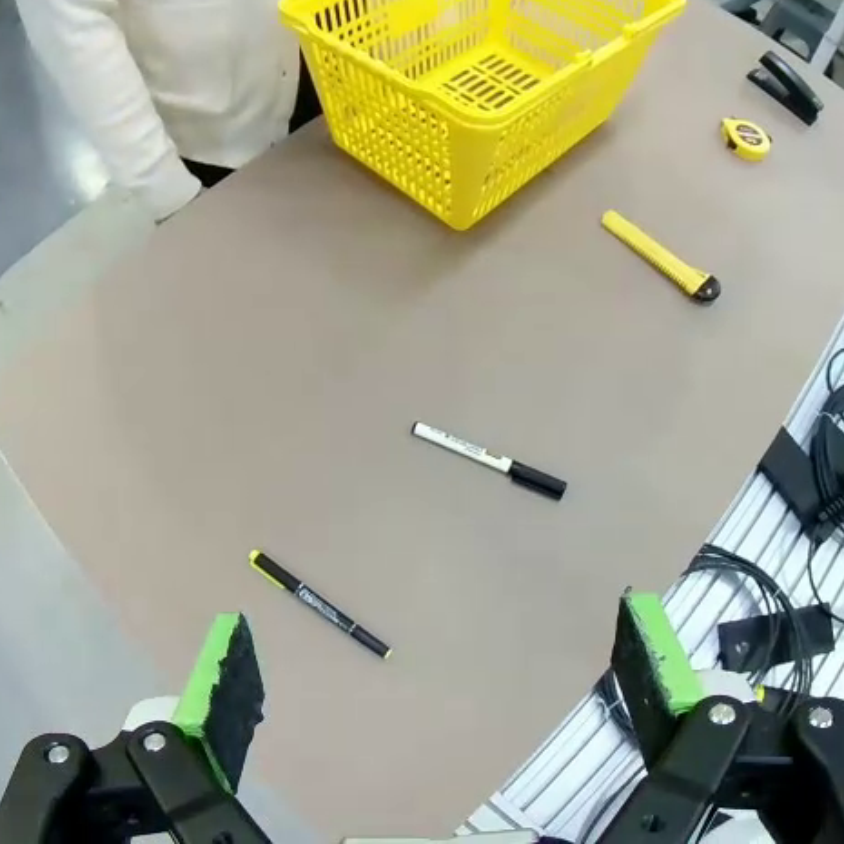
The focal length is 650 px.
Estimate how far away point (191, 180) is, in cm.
66.9
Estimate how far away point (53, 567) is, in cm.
134.9
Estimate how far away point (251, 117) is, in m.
0.711
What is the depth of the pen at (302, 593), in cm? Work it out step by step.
True size ~ 13.3 cm
Opposite edges: (251, 555), (388, 657)
Size in the image = sqrt((388 - 251)**2 + (657 - 555)**2) = 171 px
Depth = focal length * true size / size in the image = 650 * 13.3 / 171 = 50.6 cm
